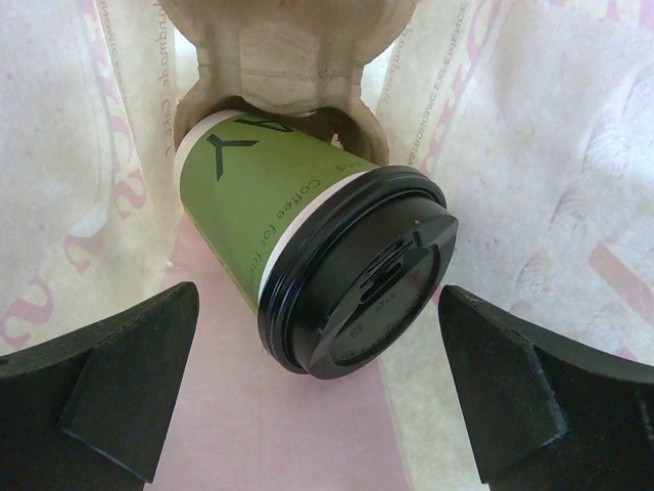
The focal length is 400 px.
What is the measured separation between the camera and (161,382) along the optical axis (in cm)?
11.7

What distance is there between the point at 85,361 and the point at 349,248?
7.4 centimetres

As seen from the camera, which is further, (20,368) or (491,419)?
(491,419)

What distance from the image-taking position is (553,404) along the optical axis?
3.02 inches

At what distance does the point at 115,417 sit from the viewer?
91mm

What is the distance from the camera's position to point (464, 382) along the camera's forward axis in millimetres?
123

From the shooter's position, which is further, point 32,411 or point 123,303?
point 123,303

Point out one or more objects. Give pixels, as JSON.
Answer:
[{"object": "coffee cup", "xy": [255, 195]}, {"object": "pulp carrier", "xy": [285, 51]}]

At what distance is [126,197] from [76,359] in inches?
8.32

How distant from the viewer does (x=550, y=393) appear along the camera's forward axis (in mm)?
78

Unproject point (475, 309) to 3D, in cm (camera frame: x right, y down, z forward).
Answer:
(4.3, 1.9, 11.6)

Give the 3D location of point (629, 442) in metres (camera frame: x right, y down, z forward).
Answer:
(0.045, 0.030, 0.059)

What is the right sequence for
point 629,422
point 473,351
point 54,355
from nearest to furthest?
point 629,422 < point 54,355 < point 473,351

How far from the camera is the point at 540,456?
0.081m

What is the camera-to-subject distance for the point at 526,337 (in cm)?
9.3

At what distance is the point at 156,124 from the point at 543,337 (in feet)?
0.752

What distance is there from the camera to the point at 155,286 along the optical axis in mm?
296

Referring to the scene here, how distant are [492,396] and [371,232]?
0.183ft
